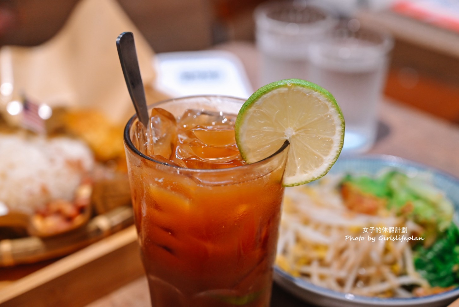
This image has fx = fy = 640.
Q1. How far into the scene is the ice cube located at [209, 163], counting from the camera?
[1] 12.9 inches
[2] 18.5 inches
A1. 1

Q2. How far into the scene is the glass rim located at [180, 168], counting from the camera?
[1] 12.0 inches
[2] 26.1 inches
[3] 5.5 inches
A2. 1

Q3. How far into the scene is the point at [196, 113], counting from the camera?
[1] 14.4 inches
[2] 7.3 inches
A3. 1

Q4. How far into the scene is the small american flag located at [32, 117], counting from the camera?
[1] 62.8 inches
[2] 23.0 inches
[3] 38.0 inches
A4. 2

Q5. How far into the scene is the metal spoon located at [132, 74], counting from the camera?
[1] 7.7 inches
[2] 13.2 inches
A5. 2

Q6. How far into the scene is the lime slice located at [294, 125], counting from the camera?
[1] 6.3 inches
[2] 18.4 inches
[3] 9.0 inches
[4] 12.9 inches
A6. 4

